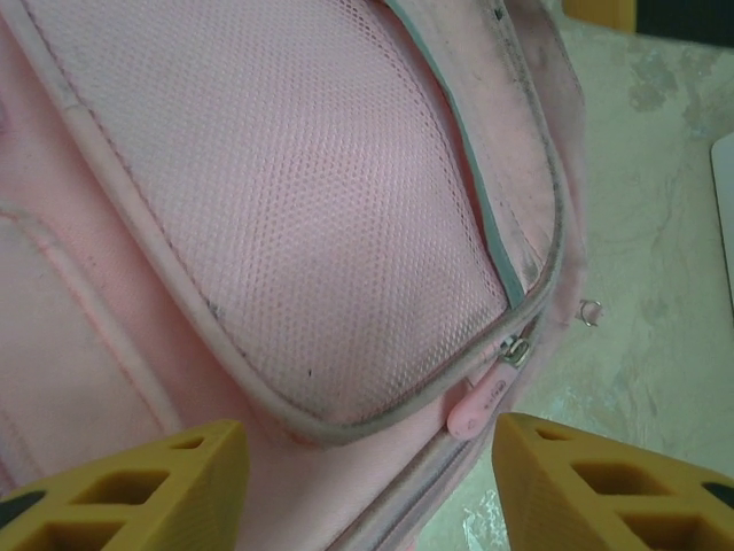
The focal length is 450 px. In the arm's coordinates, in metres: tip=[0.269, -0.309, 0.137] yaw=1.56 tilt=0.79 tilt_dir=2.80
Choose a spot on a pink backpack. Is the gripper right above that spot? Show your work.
Pink backpack: pixel (291, 218)
Going straight down, the gripper lands at: (288, 422)
Gap right in the image ≈ -0.018 m
Gap up in the image ≈ 0.053 m
Image right, in the arm's axes = (cos(yaw), sin(yaw)) = (cos(1.56), sin(1.56)) = (0.011, 1.000)
Image up, in the arm's axes = (-sin(yaw), cos(yaw)) = (-1.000, 0.011)
Move = gap right · image right + gap up · image up = -0.018 · (0.011, 1.000) + 0.053 · (-1.000, 0.011) = (-0.053, -0.017) m
Goal = tip + move = (0.269, -0.309) + (-0.053, -0.017) = (0.216, -0.326) m
Distance to move = √((-0.053)² + (-0.017)²) = 0.056 m
Lined up (within 0.02 m)? 0.056 ≥ 0.02, so no
